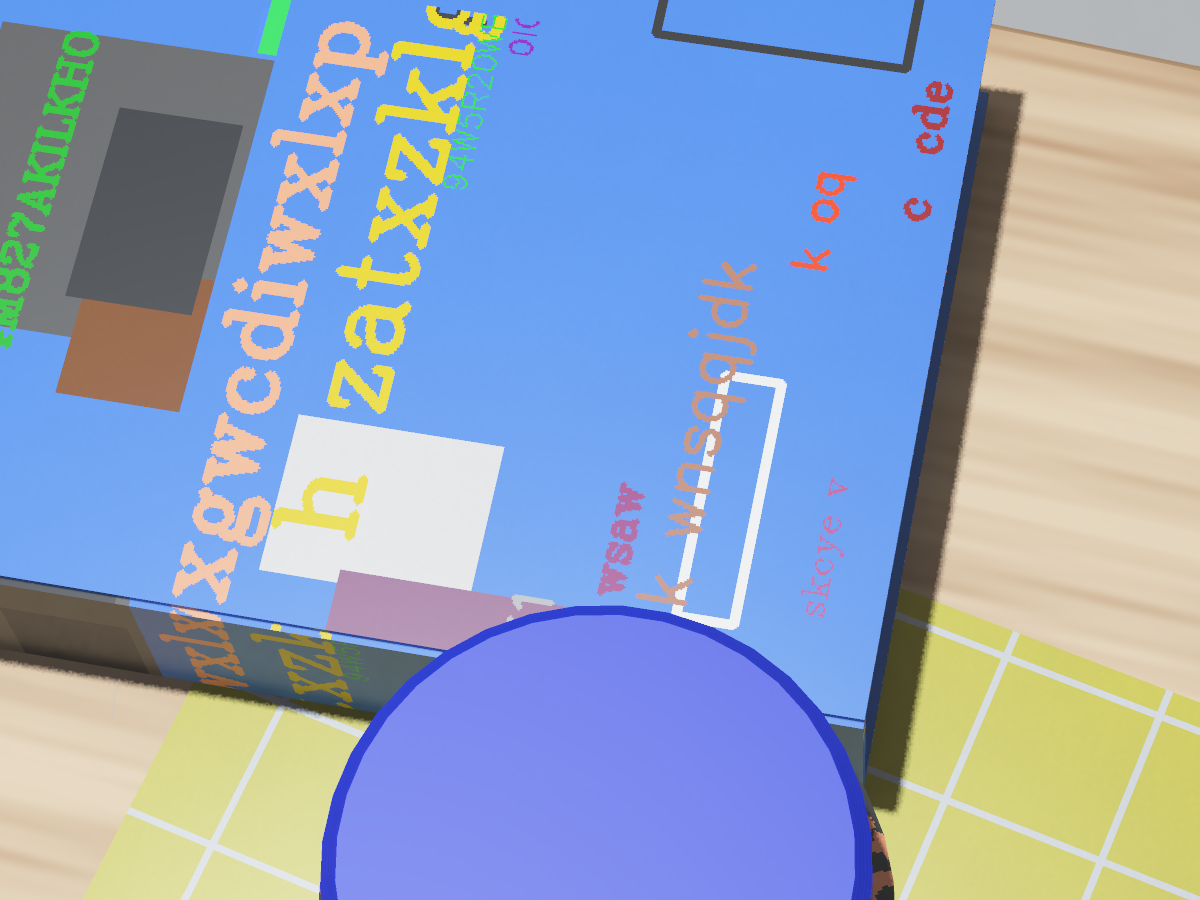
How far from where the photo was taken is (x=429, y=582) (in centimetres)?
51.4

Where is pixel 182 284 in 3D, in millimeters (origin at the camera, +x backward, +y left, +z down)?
(-537, 62, -25)

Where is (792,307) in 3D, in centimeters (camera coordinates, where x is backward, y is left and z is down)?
(-52.9, -2.8, -2.1)

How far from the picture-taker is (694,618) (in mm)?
510

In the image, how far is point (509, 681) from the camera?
0.420 metres

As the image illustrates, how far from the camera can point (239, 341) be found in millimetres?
532

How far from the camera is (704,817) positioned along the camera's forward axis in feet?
1.349

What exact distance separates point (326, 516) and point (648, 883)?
0.126 meters

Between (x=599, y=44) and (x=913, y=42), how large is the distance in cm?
4.8

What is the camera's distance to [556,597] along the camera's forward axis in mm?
512

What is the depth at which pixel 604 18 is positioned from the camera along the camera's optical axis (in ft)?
1.807

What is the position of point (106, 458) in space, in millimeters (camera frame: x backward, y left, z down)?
(-526, 72, 1)

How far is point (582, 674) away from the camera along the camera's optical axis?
0.419 metres

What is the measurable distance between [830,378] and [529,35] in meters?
0.074

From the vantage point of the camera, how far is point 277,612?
0.514m

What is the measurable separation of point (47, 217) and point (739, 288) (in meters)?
0.105

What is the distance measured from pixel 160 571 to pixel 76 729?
0.037 metres

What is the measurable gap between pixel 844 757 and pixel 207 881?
0.477ft
